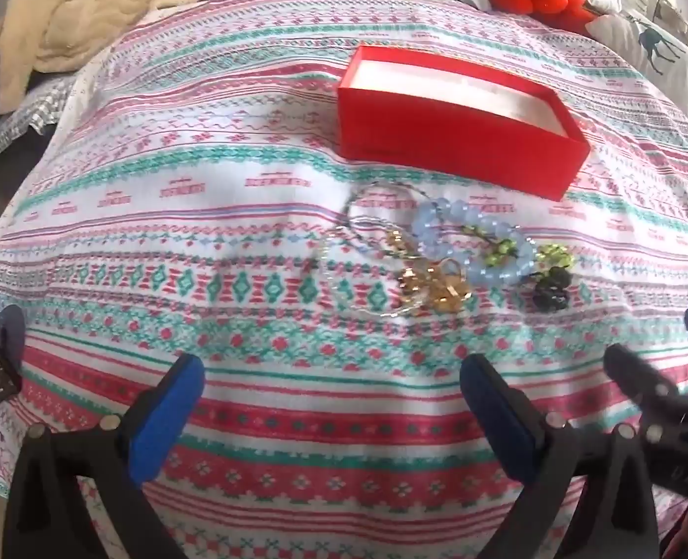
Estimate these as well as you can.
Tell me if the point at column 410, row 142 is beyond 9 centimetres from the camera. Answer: yes
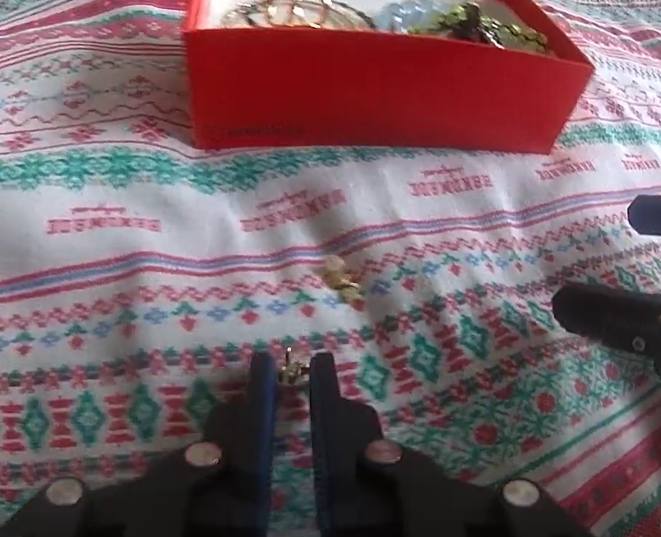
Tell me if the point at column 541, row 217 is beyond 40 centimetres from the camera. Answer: no
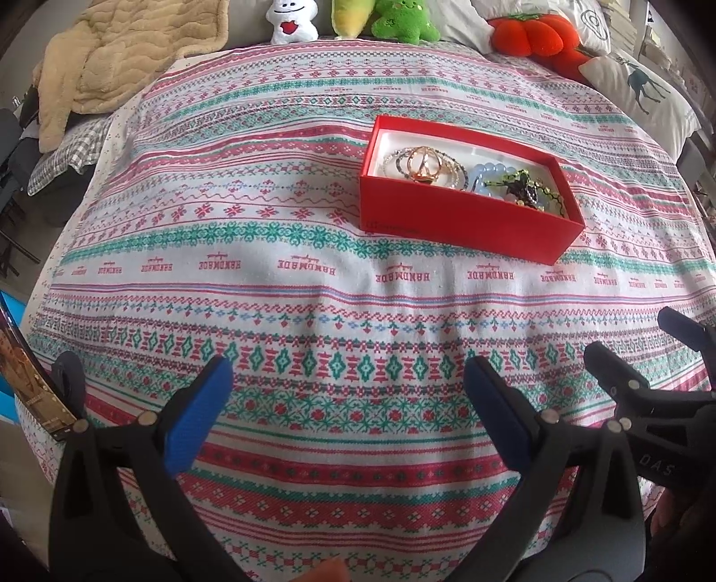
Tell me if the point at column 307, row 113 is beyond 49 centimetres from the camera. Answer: no
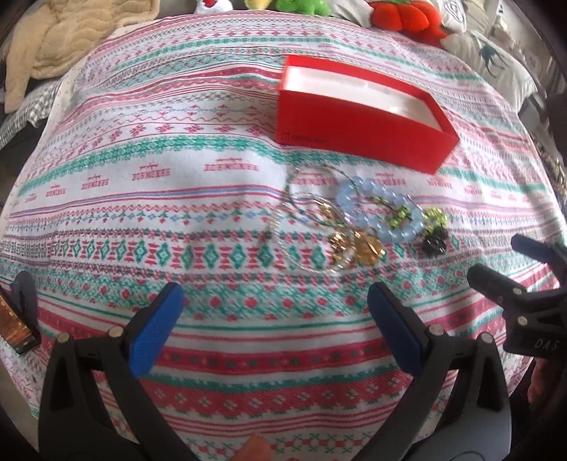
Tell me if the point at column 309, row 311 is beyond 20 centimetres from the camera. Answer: no
